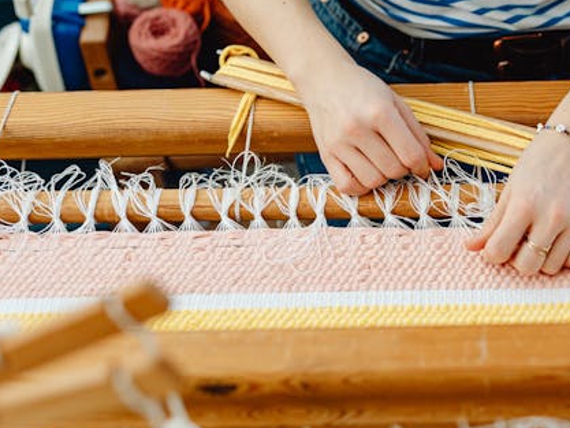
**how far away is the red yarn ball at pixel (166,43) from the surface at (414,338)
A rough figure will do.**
It comes to 0.7 metres.

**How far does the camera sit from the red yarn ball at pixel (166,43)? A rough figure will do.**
Roughly 1.7 metres.

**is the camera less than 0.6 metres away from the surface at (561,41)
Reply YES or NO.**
NO

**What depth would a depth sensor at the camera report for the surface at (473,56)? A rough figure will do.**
It's 1.4 metres away.

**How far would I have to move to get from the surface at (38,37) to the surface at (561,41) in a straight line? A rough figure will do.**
0.6 metres

